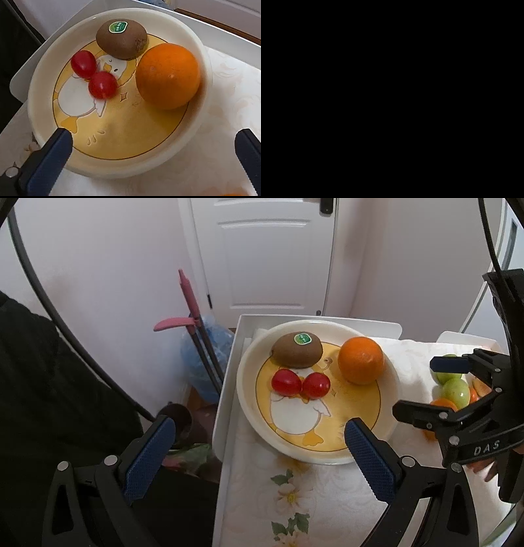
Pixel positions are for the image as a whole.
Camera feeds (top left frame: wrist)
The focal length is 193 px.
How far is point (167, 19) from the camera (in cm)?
21.6
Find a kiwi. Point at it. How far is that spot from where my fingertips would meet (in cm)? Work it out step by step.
Where the fingertips would meet: at (153, 128), depth ≈ 12.9 cm
Kiwi: at (122, 39), depth ≈ 20.0 cm
Forward = object depth − fingertip depth = 20.0 − 12.9 = 7.1 cm
Right of the fingertips ≈ -3.3 cm
Down from the fingertips ≈ -7.5 cm
Straight-line distance = √(forward² + right² + down²) = √(7.1² + (-3.3)² + (-7.5)²) = 10.8 cm
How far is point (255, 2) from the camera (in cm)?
94.5
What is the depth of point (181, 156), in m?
0.17
